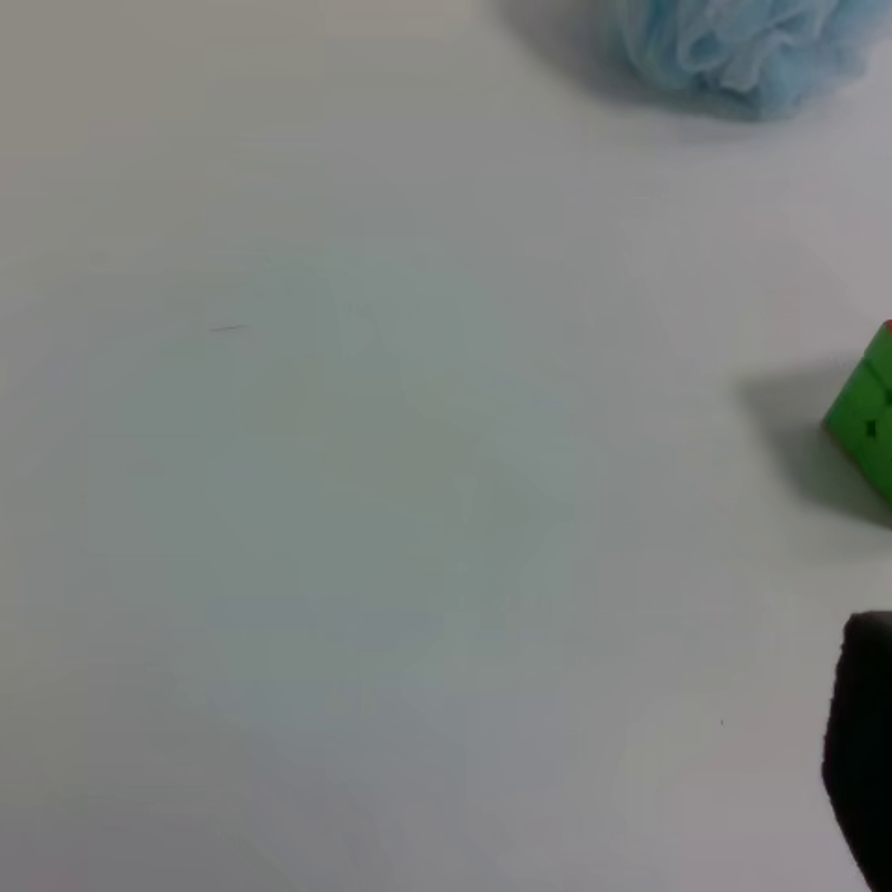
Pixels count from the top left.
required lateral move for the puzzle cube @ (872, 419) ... Right.
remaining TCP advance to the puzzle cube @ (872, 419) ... 28 cm.
